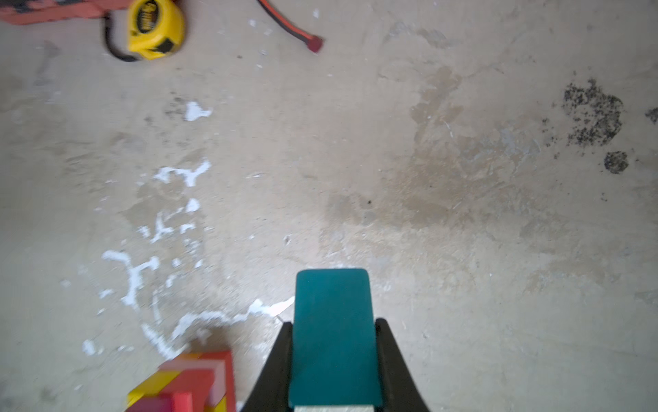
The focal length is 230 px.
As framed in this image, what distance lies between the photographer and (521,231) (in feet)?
0.68

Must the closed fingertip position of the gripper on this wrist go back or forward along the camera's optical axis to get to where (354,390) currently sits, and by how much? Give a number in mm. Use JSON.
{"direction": "back", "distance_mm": 21}

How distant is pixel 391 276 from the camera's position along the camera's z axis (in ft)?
0.72

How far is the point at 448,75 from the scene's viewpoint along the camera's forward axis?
0.23m

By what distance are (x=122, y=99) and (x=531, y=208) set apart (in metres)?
0.45

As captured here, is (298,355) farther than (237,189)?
No

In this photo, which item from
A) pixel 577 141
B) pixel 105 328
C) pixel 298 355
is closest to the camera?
pixel 298 355

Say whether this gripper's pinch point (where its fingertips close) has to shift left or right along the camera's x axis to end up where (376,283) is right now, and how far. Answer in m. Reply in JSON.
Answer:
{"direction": "right", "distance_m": 0.046}

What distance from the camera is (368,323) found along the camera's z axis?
0.274ft

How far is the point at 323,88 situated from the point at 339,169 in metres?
0.08

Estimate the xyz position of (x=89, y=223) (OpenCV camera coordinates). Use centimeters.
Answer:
(-27.8, 2.0, 26.9)

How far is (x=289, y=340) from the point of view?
84mm

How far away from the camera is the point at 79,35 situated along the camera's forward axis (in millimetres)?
288

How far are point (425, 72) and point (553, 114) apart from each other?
11.9 centimetres

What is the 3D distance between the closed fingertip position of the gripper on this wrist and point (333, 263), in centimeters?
13.4

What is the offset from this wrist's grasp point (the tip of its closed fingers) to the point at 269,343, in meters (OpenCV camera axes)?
(-0.058, 0.079, 0.138)

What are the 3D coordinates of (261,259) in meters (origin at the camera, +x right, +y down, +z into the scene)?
(-0.069, 0.053, 0.238)

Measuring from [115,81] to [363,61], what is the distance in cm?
29.3

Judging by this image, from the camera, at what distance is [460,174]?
217mm

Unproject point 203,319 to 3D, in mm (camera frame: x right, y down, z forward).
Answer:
(-131, 112, 243)

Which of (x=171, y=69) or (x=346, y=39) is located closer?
(x=346, y=39)

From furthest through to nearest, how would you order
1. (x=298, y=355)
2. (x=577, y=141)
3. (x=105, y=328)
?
(x=105, y=328) > (x=577, y=141) > (x=298, y=355)

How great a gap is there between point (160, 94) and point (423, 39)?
0.959ft

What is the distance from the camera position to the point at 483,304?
0.21 metres

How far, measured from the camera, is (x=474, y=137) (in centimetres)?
21.8

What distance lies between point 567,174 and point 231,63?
1.131ft
